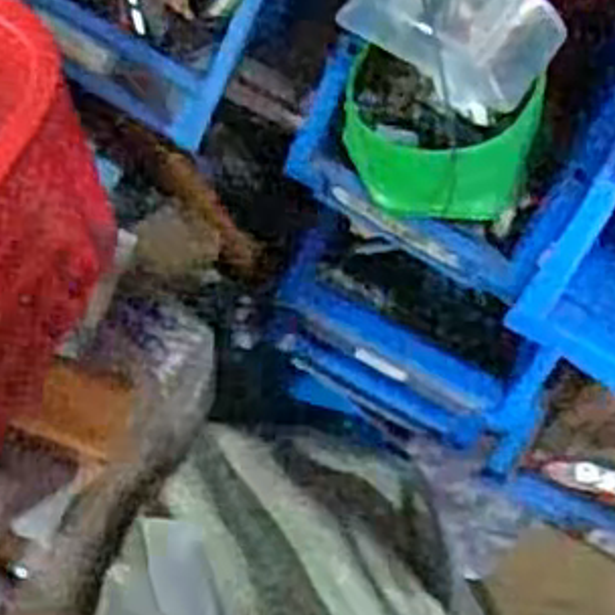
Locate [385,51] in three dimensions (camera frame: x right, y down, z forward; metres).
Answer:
(0.042, -0.138, 0.701)

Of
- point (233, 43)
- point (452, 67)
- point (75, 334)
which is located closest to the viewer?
point (452, 67)

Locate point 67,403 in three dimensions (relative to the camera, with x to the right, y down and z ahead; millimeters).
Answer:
(-188, 76, 1024)

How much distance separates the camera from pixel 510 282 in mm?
766

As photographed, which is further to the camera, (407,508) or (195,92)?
(407,508)

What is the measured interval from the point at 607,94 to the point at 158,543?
54.7 cm

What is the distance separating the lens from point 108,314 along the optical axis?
1.056 m

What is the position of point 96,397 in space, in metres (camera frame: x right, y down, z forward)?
(-0.168, 0.072, 1.040)

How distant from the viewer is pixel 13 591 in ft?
3.338

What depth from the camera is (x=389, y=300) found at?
1061 mm

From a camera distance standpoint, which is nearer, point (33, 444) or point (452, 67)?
point (452, 67)

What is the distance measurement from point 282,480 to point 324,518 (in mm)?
48

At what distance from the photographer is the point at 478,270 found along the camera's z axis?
77.4 cm

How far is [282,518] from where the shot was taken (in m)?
1.074

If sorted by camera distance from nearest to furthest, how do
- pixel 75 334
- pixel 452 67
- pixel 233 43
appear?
pixel 452 67, pixel 233 43, pixel 75 334

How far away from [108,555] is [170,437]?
107 mm

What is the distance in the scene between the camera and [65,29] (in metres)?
0.767

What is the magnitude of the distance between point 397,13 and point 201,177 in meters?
0.502

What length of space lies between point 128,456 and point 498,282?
1.365 feet

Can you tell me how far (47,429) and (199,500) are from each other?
150mm

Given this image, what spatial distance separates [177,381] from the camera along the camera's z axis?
1079mm

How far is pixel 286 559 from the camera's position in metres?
1.069

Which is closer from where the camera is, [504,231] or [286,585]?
[504,231]
